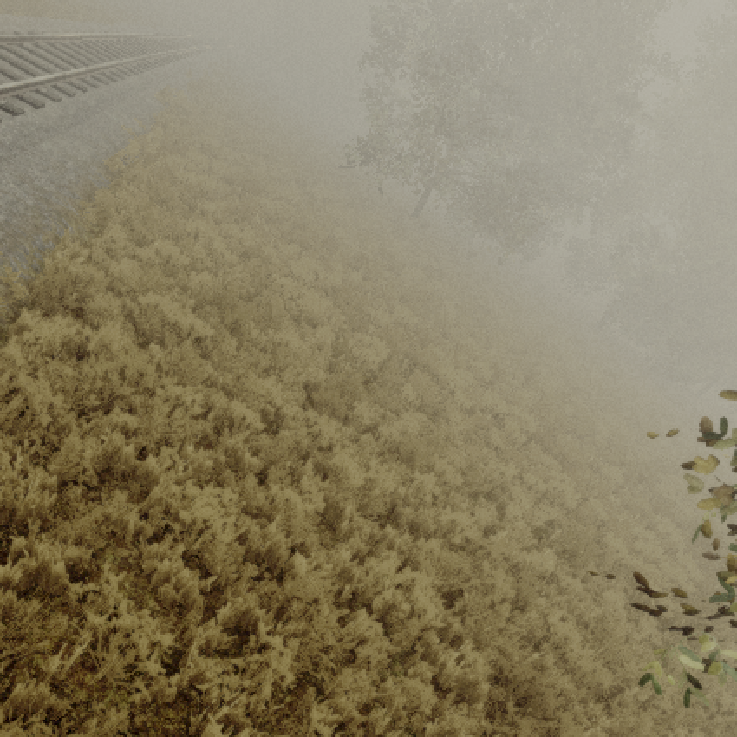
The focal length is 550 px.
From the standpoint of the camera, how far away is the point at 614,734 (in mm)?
5888

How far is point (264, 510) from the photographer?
5857mm

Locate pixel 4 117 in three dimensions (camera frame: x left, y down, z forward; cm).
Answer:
(647, -440, 987)

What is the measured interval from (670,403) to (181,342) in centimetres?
2504

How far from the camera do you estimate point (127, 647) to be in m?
3.84

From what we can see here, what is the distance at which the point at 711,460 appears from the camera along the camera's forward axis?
15.5 ft

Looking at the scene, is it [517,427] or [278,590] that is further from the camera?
[517,427]

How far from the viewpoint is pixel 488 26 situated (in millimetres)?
29218

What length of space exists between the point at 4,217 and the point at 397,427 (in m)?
6.42

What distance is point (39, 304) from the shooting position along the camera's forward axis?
6.55 meters

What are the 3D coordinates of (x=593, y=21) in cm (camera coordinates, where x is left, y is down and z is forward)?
(-1026, -1579, 2800)

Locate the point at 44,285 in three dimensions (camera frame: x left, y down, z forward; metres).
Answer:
(3.86, -0.97, 6.47)

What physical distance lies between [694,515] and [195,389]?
1205cm

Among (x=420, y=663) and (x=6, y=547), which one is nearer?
(x=6, y=547)

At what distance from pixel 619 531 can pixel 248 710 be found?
7989 mm

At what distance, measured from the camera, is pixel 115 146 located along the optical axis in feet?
42.8

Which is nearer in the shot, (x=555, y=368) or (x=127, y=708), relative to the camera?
(x=127, y=708)

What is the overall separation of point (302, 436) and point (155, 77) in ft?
70.9

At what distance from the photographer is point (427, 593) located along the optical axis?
5.95m

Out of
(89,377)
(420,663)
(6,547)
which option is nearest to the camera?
(6,547)

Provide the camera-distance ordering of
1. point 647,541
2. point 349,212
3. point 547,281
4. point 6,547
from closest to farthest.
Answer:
1. point 6,547
2. point 647,541
3. point 349,212
4. point 547,281
